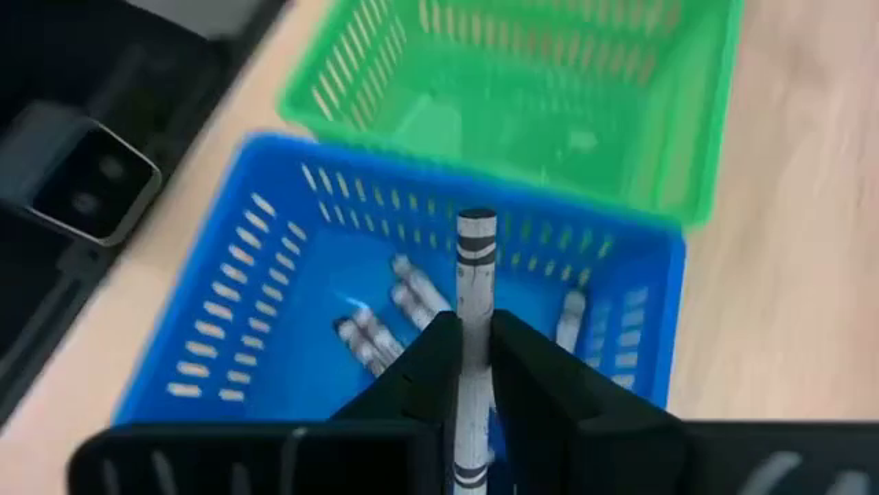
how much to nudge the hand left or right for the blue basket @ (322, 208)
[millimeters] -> Roughly 60 millimeters to the left for the blue basket @ (322, 208).
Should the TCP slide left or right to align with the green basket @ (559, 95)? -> Right.
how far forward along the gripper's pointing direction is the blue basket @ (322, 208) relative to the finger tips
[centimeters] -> 8.7 centimeters from the fingertips.
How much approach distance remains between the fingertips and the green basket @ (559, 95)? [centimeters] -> It's 13.8 centimeters.
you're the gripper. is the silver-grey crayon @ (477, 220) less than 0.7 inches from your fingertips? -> no
